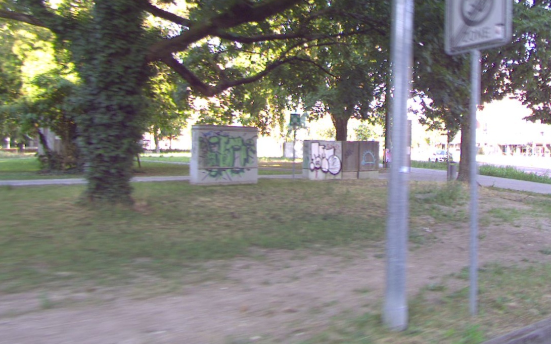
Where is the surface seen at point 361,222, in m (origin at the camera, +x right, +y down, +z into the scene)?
(1.54, 0.85, 8.82)

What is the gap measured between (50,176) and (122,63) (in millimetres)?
8951

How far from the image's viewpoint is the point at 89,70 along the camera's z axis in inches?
335

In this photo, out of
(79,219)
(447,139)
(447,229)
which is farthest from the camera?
(447,139)

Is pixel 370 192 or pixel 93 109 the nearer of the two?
pixel 93 109

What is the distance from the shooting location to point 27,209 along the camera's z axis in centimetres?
812

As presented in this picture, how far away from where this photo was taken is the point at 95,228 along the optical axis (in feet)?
24.3

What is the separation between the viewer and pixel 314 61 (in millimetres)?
13549

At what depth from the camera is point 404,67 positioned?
3.96 metres

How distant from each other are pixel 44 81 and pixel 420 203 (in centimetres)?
1280

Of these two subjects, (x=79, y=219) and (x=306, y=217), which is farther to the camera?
(x=306, y=217)

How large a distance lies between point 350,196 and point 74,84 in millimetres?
6234

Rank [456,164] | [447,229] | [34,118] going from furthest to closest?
[34,118], [456,164], [447,229]

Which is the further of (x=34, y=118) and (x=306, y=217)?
(x=34, y=118)

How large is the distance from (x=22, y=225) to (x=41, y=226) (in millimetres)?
315

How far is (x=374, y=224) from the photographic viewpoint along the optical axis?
8.57 meters

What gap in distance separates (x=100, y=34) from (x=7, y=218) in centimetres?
317

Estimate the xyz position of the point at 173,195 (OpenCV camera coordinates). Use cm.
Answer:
(-209, 47, 1059)

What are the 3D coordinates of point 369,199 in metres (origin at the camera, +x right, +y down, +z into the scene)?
(2.15, 0.60, 11.32)

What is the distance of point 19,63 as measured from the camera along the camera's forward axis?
57.6 feet

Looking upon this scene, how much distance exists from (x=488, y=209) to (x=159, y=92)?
44.7 ft

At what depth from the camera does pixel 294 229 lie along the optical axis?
26.3ft

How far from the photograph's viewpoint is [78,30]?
29.4ft
